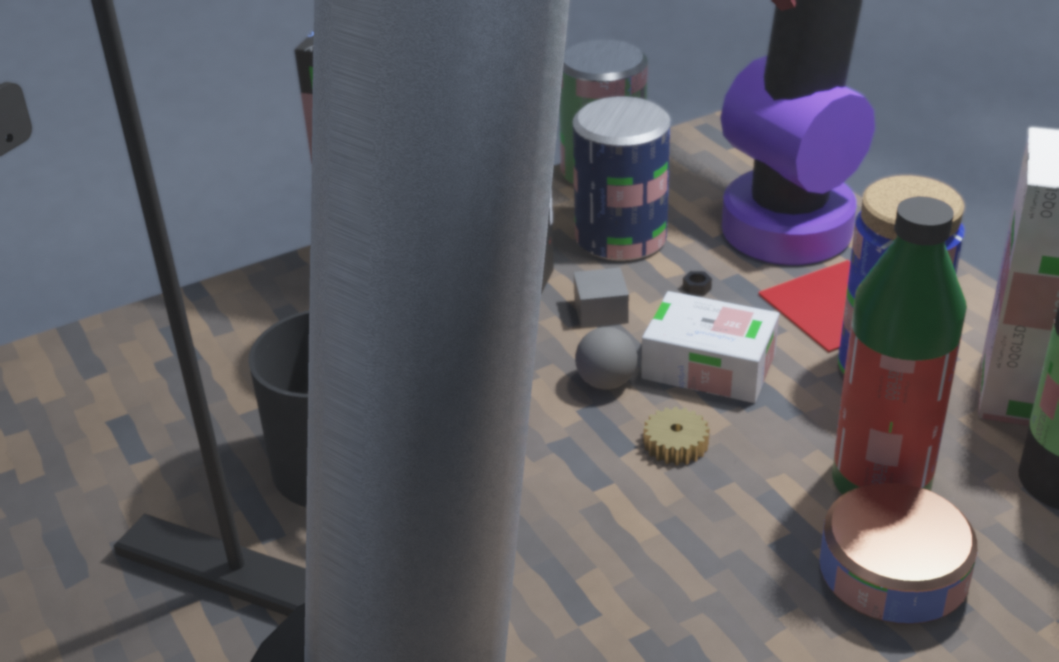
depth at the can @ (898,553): 74.0 cm.
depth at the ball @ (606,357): 89.3 cm.
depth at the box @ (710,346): 89.5 cm.
